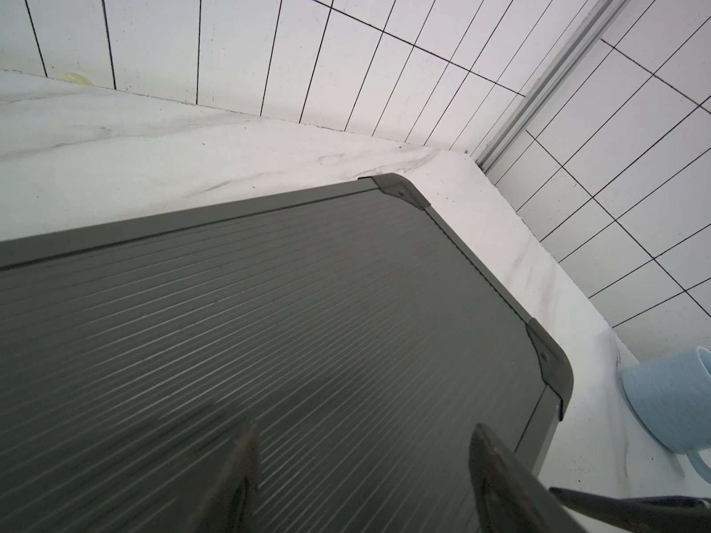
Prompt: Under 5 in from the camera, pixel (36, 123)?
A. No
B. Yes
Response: A

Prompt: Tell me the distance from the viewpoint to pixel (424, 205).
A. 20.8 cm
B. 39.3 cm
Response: B

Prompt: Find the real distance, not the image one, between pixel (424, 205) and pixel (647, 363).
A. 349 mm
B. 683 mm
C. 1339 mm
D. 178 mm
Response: A

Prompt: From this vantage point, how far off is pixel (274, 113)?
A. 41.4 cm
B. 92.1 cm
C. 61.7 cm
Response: A

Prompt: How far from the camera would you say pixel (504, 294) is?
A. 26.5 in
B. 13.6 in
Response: B

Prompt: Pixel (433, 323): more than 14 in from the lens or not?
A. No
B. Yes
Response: A

